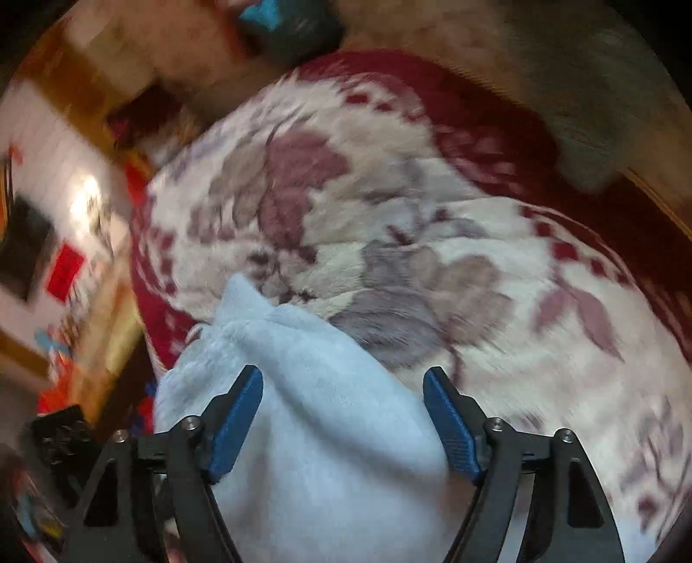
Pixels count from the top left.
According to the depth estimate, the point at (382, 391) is twelve centimetres from the camera.
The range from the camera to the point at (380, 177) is twenty-three centimetres.
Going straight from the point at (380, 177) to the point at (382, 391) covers twenty centimetres.
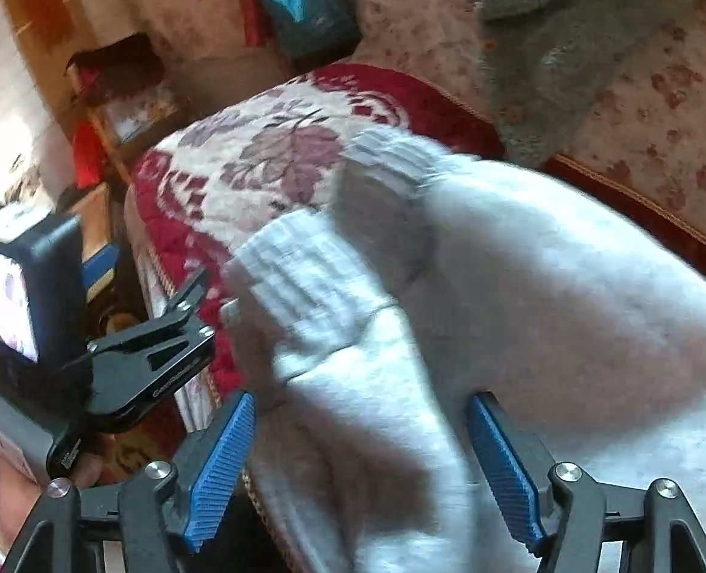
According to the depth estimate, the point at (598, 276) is nine centimetres from the camera.
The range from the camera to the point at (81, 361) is thirteen centimetres.
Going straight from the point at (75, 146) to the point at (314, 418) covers one hundred fifty-five centimetres.
